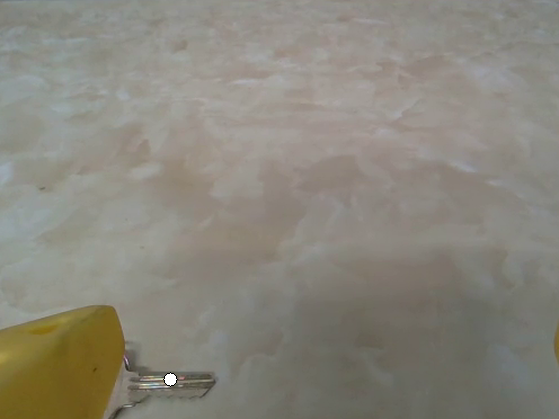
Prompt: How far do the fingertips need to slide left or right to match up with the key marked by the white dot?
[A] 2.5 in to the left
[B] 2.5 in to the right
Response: A

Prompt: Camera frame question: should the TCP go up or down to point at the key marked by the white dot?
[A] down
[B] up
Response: A

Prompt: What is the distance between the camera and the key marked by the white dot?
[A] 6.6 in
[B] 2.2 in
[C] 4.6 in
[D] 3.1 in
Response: A

